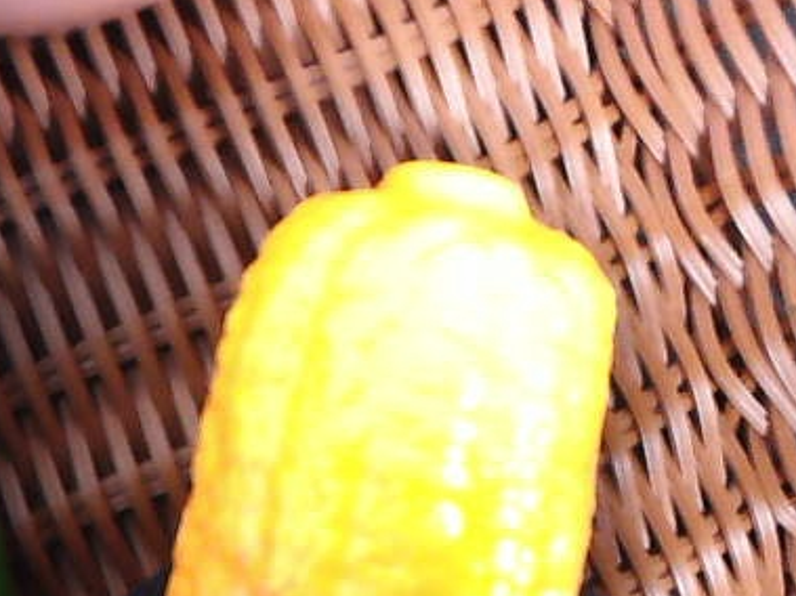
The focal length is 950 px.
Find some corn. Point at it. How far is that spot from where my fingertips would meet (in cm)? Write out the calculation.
Where the fingertips would meet: pixel (366, 591), depth ≈ 12.3 cm
Corn: pixel (385, 552), depth ≈ 8.6 cm
Ahead = object depth − fingertip depth = 8.6 − 12.3 = -3.7 cm
Right of the fingertips ≈ 0.1 cm
Down from the fingertips ≈ -1.2 cm
Straight-line distance = √(ahead² + right² + down²) = √((-3.7)² + 0.1² + (-1.2)²) = 3.9 cm
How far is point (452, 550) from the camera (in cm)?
8.7
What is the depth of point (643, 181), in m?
0.141
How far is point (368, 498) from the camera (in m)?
0.086
